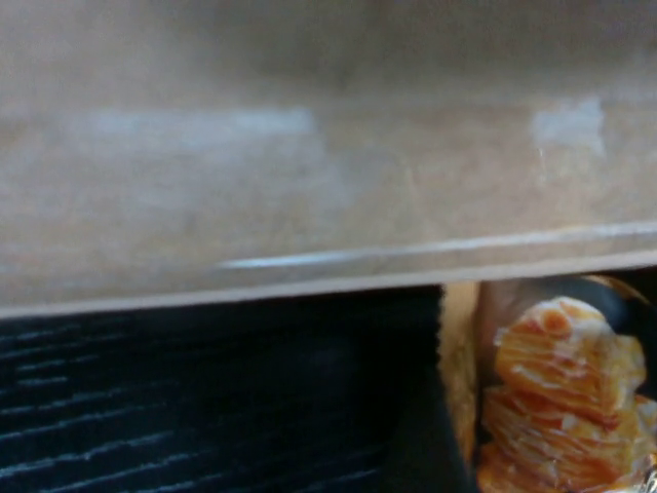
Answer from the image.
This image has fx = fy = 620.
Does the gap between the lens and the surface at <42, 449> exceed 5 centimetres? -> Yes.
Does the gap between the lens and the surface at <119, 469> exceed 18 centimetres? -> No.
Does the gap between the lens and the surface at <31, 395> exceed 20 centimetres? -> No.
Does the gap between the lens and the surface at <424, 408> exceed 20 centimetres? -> No.
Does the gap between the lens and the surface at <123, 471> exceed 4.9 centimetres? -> Yes.
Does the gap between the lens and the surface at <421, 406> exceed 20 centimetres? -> No.
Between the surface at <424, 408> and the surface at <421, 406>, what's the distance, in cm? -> 0.1 centimetres.
